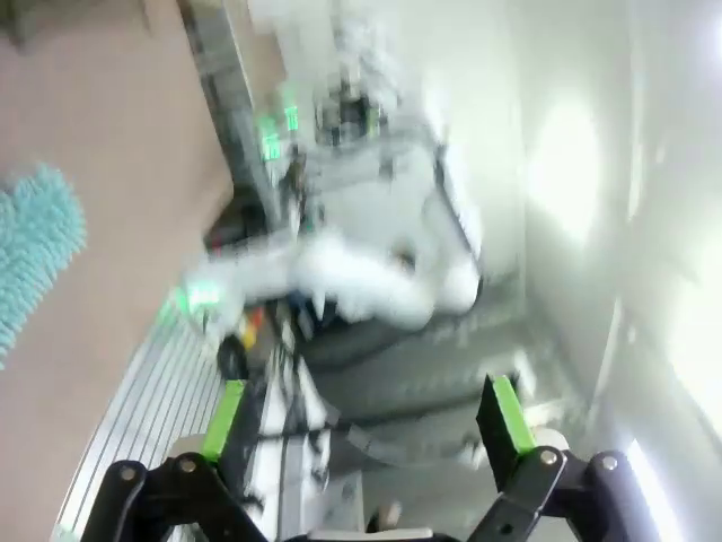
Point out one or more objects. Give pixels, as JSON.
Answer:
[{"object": "duster", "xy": [34, 248]}]

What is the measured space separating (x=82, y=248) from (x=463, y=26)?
11.068ft

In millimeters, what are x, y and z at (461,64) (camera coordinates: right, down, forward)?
(812, -1790, 3061)

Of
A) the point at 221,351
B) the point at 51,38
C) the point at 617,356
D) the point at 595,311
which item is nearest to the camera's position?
the point at 51,38

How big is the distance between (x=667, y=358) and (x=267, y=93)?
2674 millimetres

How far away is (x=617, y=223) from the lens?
7.375 ft

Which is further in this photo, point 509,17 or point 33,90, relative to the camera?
point 509,17

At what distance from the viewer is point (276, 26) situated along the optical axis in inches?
91.43

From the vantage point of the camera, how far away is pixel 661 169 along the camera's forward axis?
1.692 metres

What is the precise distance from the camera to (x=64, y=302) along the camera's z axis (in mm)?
390

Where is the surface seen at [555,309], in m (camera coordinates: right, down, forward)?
(1.724, 0.283, 3.443)

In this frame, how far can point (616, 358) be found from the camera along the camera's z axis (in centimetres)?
244.7

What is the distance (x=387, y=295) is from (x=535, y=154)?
9.344 ft

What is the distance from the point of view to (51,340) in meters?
0.355

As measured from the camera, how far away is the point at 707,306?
148.3 centimetres

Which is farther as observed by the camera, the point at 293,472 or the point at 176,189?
the point at 293,472

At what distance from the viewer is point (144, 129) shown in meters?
0.622

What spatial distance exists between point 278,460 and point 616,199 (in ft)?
7.825
